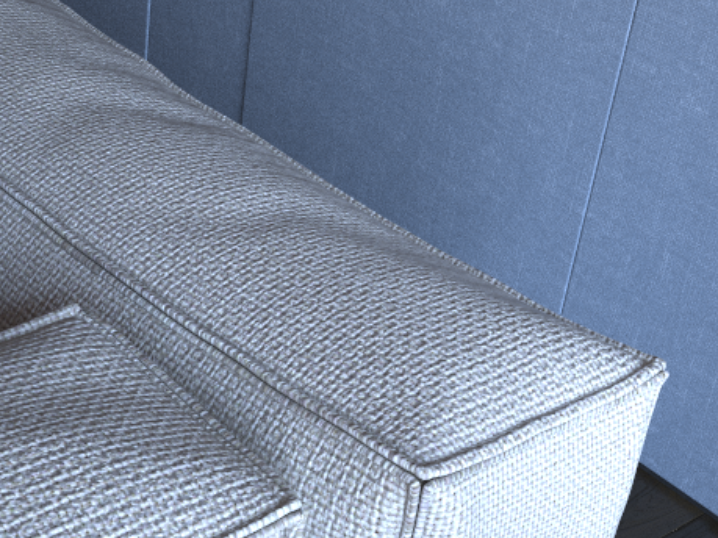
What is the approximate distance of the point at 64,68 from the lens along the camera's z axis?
51.1 inches

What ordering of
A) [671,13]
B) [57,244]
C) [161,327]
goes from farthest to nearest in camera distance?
1. [671,13]
2. [57,244]
3. [161,327]

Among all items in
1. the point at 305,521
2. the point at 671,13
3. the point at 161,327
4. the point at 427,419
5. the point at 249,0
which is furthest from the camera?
the point at 249,0

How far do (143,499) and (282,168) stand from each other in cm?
48

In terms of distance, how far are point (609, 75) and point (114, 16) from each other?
1.25 metres

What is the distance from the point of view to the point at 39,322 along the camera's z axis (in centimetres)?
95

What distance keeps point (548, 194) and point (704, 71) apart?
1.11 feet

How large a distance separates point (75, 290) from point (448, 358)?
0.30m

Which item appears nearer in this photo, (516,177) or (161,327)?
(161,327)

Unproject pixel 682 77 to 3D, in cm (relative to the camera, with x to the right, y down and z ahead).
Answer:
(42, -25, 179)

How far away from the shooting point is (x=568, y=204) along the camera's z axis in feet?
6.53

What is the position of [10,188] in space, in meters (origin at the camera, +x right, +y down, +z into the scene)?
(-0.28, -0.06, 1.14)

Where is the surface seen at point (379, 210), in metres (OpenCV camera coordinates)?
(0.03, -0.10, 2.32)

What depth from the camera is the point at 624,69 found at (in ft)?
6.10

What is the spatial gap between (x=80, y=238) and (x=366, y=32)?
48.2 inches

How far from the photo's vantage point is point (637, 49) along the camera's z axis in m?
1.84

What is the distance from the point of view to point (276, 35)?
242 cm

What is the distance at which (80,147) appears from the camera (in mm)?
1174

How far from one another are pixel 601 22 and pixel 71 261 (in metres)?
1.01

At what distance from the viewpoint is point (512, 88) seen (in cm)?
202

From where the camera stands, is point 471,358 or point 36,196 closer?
point 471,358

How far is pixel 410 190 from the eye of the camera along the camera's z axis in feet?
7.36

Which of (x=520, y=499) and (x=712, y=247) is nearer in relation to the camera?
(x=520, y=499)
